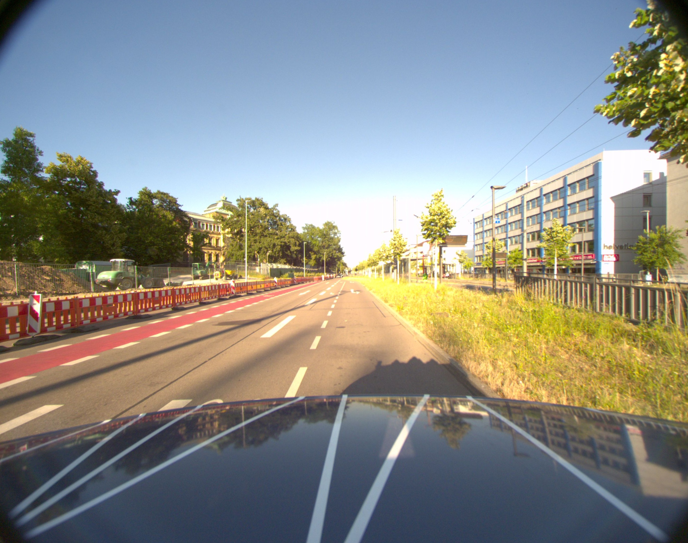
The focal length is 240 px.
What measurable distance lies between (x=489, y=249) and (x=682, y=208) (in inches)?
760

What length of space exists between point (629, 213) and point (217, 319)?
180ft

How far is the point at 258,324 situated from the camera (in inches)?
332

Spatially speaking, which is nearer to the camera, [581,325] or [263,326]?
[581,325]

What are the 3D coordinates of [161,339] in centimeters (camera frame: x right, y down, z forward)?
(-519, 184, 681)

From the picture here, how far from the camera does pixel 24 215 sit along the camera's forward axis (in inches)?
1137

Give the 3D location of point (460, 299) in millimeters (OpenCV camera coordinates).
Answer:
(5104, 1126, 10691)

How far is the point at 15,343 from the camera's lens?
6.20 m

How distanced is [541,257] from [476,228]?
33.9 m

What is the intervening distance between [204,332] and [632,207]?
55675 mm

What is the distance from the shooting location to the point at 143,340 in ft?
21.9

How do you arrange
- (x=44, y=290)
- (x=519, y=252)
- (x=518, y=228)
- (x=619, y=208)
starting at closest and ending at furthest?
(x=44, y=290), (x=619, y=208), (x=519, y=252), (x=518, y=228)

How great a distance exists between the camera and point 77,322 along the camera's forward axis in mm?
7689

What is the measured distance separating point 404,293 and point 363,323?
24.9 feet

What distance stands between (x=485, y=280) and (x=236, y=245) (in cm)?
6618

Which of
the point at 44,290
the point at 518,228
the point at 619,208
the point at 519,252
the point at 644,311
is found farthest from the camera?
the point at 518,228

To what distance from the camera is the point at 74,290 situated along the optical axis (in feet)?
51.8

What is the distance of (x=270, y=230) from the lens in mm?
66511

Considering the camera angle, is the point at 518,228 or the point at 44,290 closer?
the point at 44,290

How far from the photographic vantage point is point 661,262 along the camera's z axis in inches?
982

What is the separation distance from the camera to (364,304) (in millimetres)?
12422

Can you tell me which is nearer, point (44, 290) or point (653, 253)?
point (44, 290)

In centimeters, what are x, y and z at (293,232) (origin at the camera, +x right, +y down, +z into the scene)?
(-1446, -1163, 6765)
